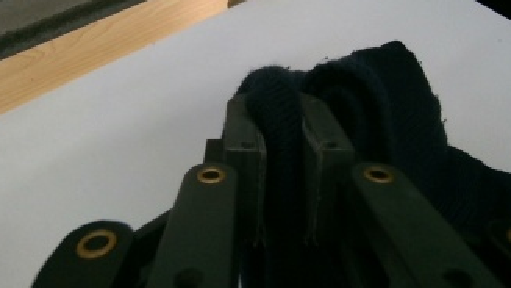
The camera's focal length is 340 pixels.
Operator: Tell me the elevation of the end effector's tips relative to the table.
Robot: 18.2 cm
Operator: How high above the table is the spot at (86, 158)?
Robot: 0.0 cm
